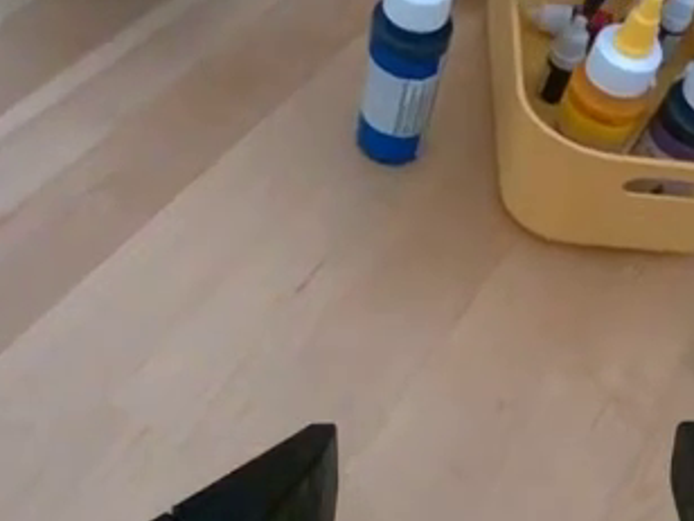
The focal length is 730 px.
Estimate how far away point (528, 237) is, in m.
0.357
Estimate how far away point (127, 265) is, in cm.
31.7
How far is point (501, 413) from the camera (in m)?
0.311
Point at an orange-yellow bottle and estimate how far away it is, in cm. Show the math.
Position in the image: (614, 82)
Edges: (589, 55), (654, 81)
Size in pixels = √((654 − 589)² + (81 − 55)²) = 70 px
Physical size ≈ 2.8 cm
Depth = focal length × physical size / size in pixels = 730 × 2.8 / 70 = 29.2 cm
